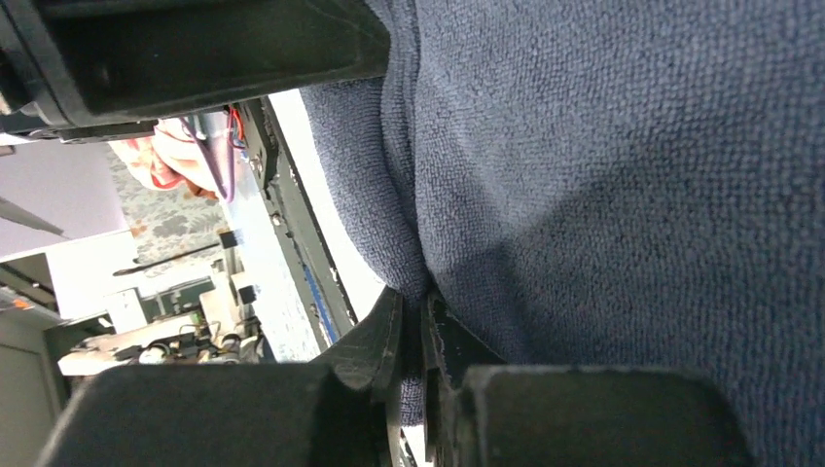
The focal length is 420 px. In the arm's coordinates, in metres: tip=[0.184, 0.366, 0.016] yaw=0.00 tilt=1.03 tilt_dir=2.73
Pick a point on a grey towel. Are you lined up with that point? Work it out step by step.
Grey towel: pixel (574, 160)
Spot straight below the gripper: (416, 286)
Gap right in the picture ≈ 0.054 m
Gap up in the picture ≈ 0.063 m
Picture right, in the arm's axes = (cos(yaw), sin(yaw)) = (cos(0.00), sin(0.00)) = (1.000, 0.000)
Picture up, in the arm's axes = (-sin(yaw), cos(yaw)) = (0.000, 1.000)
Move = gap right * picture right + gap up * picture up = 0.054 * (1.000, 0.000) + 0.063 * (0.000, 1.000) = (0.054, 0.063) m
Goal = tip + move = (0.184, 0.366) + (0.054, 0.063) = (0.238, 0.429) m
Length of the move = sqrt(0.054^2 + 0.063^2) = 0.083 m
Lined up (within 0.02 m)? 0.083 >= 0.02, so no
